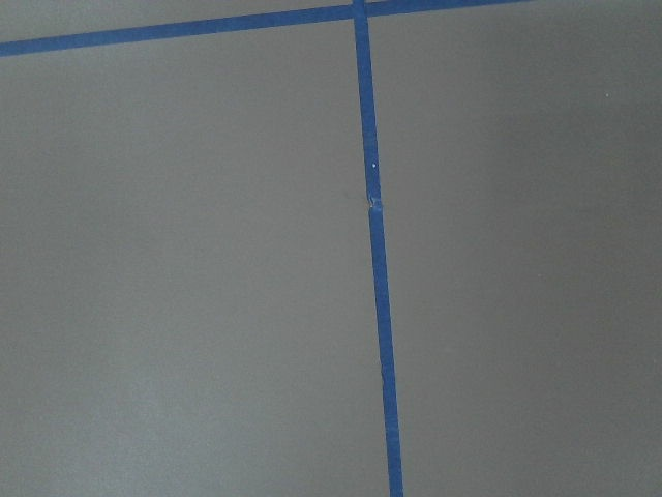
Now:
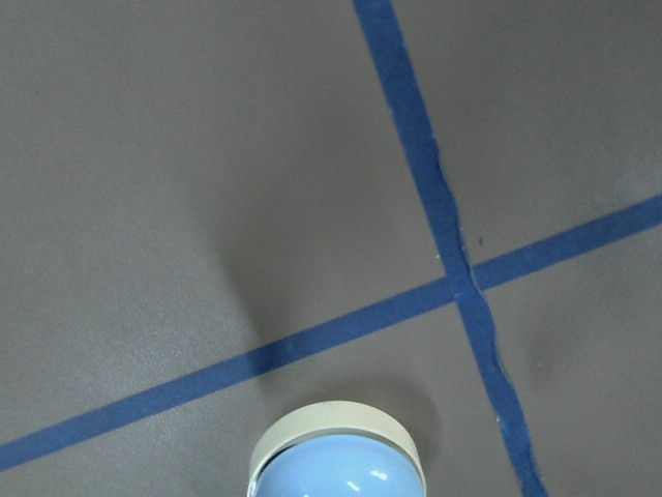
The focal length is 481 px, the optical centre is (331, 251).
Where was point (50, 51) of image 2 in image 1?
[270, 414]
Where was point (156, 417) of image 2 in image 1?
out of view
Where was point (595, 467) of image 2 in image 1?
out of view
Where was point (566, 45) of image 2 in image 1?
[464, 471]
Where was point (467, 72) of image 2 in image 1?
[422, 469]
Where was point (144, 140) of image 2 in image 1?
[290, 454]
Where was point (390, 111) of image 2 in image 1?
[389, 473]
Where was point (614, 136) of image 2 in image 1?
out of view
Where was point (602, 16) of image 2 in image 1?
[480, 465]
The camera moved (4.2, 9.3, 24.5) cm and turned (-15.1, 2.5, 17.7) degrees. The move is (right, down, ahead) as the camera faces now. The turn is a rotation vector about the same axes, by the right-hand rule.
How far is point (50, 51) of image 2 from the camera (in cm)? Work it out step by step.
Match in image 1: (270, 414)
Lens distortion: small
Without the rotation = (270, 414) rotated by (15.1, -2.5, -17.7) degrees = (284, 297)
Shift in y = 297 − 51 = 246 px
Pixels from centre = 297 − 251 = 46 px
Depth = (focal length × move down − pixels from centre × move ahead) / shift = (481 × 9.3 − 46 × 24.5) / 246 = (4473.3 − 1127) / 246 = 3346.3 / 246 = 13.6 cm
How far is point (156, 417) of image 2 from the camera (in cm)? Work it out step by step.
Match in image 1: out of view, so can't triangulate
Depth ≈ 18.0 cm
